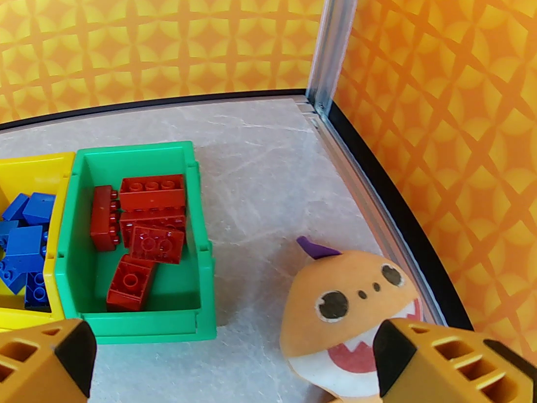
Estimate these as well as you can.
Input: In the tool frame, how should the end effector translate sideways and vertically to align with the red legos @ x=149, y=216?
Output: 7.6 cm left, 9.5 cm down
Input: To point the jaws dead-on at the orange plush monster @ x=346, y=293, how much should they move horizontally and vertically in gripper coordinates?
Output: 8.0 cm right, 8.5 cm down
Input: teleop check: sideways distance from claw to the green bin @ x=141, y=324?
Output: 6.9 cm left
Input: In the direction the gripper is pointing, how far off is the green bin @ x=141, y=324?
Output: 9.2 cm
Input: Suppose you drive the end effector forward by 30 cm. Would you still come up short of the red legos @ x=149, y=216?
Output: no
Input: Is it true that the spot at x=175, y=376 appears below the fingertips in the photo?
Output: yes
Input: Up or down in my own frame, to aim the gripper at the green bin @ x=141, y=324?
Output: down
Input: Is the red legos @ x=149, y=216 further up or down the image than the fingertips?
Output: up
